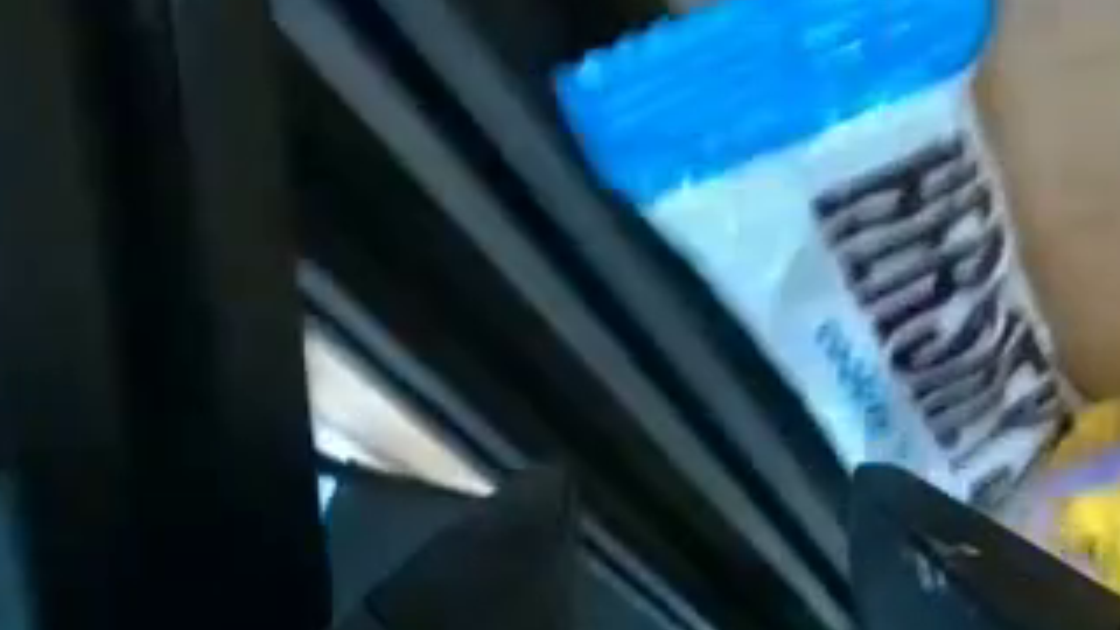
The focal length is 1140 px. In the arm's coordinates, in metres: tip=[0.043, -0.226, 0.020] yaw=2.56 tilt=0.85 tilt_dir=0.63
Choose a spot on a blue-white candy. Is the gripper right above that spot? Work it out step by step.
Blue-white candy: pixel (841, 211)
Where the gripper would land: (793, 342)
Gap right in the picture ~ 0.000 m
Gap up in the picture ~ 0.019 m
Picture right, in the arm's axes = (cos(yaw), sin(yaw)) = (cos(2.56), sin(2.56)) = (-0.836, 0.549)
Picture up, in the arm's axes = (-sin(yaw), cos(yaw)) = (-0.549, -0.836)
Move = gap right * picture right + gap up * picture up = 0.000 * (-0.836, 0.549) + 0.019 * (-0.549, -0.836) = (-0.010, -0.016) m
Target = tip + move = (0.043, -0.226) + (-0.010, -0.016) = (0.033, -0.242) m
Distance to move = sqrt((-0.010)**2 + (-0.016)**2) = 0.019 m
Lined up (within 0.02 m)? 0.019 < 0.02, so yes
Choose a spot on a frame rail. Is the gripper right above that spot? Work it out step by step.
Frame rail: pixel (509, 264)
Where the gripper would land: (793, 342)
Gap right in the picture ~ -0.031 m
Gap up in the picture ~ 0.001 m
Picture right, in the arm's axes = (cos(yaw), sin(yaw)) = (cos(2.56), sin(2.56)) = (-0.836, 0.549)
Picture up, in the arm's axes = (-sin(yaw), cos(yaw)) = (-0.549, -0.836)
Move = gap right * picture right + gap up * picture up = -0.031 * (-0.836, 0.549) + 0.001 * (-0.549, -0.836) = (0.025, -0.018) m
Target = tip + move = (0.043, -0.226) + (0.025, -0.018) = (0.068, -0.244) m
Distance to move = sqrt(0.025**2 + (-0.018)**2) = 0.031 m
Lined up (within 0.02 m)? 0.031 >= 0.02, so no
